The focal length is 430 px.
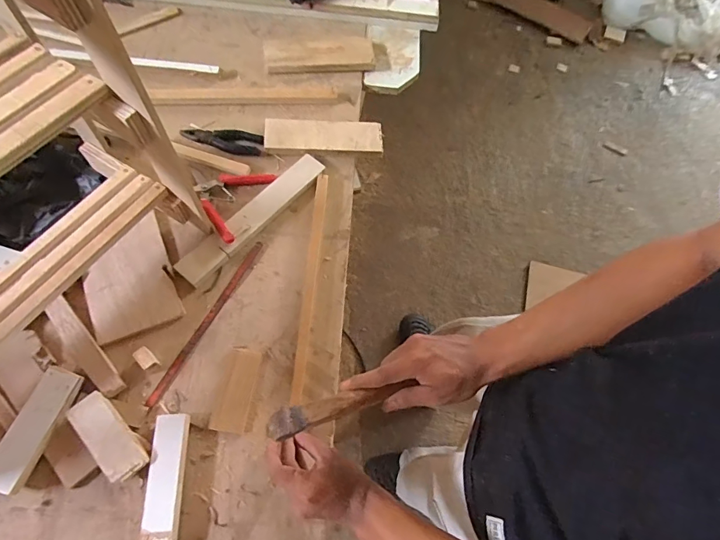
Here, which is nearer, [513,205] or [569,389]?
[569,389]

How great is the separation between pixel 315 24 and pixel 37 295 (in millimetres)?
762

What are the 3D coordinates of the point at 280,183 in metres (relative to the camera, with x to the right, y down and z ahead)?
(-0.138, -0.149, 0.738)

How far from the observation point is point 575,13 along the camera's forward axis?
2.204 metres

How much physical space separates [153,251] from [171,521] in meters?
0.375

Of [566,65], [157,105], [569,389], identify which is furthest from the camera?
[566,65]

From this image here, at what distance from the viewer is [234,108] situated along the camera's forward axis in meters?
0.809

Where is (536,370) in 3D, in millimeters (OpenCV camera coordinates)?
(194, 111, 470)

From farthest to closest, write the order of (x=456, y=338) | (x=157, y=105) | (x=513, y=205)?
1. (x=513, y=205)
2. (x=157, y=105)
3. (x=456, y=338)

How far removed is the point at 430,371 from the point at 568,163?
162.7 centimetres

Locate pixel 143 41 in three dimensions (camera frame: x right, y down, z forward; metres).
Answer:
(-0.435, -0.458, 0.856)

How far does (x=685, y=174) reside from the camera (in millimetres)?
1783

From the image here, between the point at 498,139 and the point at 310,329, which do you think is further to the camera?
the point at 498,139

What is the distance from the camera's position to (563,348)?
1.475 ft

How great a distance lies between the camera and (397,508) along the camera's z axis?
0.472 m

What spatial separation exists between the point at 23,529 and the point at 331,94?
81.0cm

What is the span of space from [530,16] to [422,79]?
836 millimetres

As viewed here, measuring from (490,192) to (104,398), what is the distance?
149.5 cm

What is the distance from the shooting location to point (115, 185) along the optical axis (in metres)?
0.611

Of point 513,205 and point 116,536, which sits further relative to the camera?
point 513,205

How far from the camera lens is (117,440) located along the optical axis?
54.7cm

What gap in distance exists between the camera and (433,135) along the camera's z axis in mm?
1722

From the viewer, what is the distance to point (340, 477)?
1.619ft
